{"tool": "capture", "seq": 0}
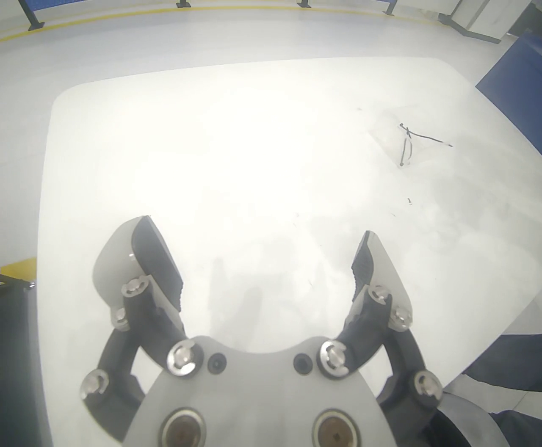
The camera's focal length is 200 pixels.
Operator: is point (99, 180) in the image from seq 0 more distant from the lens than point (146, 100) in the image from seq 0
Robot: No
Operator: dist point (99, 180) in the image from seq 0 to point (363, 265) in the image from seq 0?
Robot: 32.4 cm
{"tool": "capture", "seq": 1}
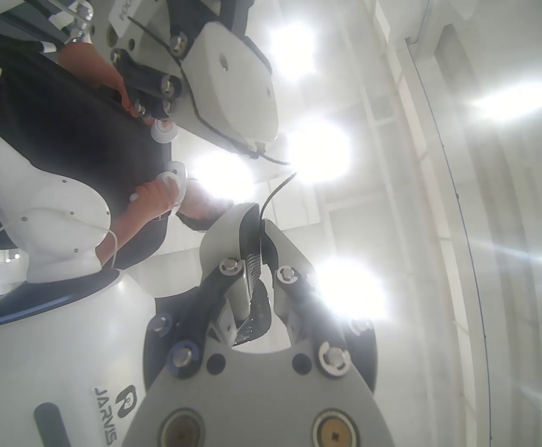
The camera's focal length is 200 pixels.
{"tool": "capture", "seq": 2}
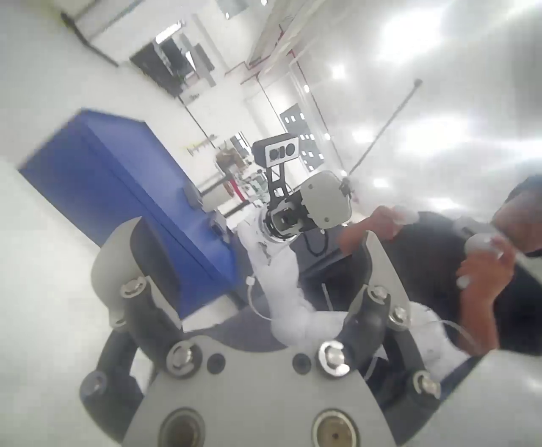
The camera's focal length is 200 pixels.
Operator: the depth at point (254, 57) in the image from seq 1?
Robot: 8.7 cm
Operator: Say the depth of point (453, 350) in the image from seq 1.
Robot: 332.4 cm
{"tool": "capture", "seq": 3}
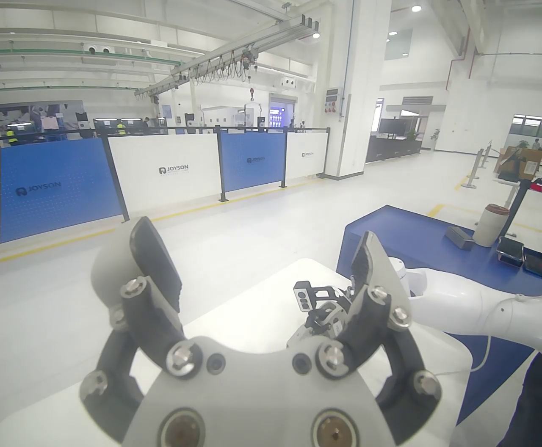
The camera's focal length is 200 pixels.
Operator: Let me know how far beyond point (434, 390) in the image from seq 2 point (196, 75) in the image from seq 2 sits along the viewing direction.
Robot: 603.8 cm
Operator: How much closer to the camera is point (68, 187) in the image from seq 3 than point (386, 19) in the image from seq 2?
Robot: 144.7 cm
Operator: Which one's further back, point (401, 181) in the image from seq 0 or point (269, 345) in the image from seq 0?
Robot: Point (401, 181) in the image from seq 0
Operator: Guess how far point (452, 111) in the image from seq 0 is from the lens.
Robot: 44.1 cm
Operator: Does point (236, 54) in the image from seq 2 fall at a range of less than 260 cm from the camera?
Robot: No
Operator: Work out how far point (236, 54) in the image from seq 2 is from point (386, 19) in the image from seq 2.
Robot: 431.2 cm
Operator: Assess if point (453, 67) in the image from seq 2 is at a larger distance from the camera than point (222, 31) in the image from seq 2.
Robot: No
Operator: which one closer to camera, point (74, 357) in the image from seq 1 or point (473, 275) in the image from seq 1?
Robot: Point (74, 357) in the image from seq 1
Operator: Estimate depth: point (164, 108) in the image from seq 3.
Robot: 530.2 cm
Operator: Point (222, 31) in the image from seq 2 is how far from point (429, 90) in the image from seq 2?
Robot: 576.7 cm
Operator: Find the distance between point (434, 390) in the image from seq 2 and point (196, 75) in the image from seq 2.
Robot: 792.0 cm
